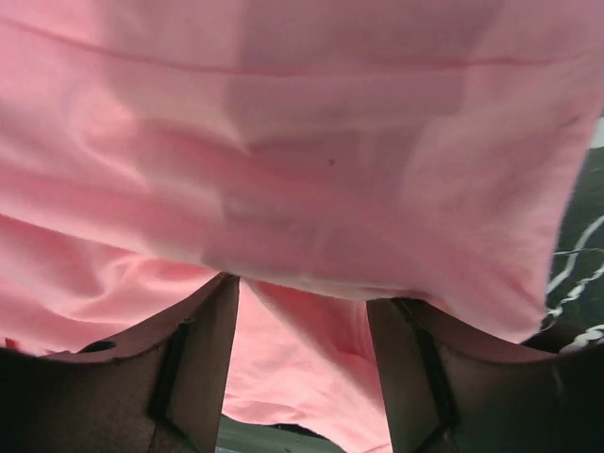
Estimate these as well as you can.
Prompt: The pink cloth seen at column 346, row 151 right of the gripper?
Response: Yes

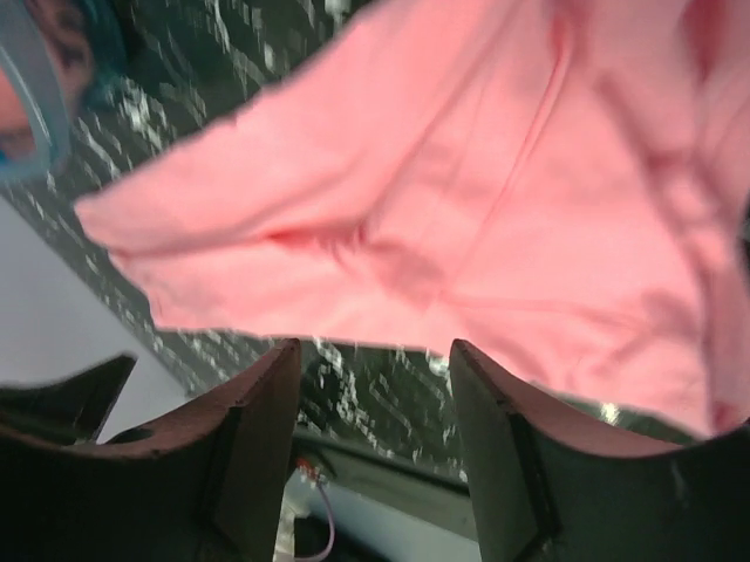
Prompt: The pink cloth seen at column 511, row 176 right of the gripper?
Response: Yes

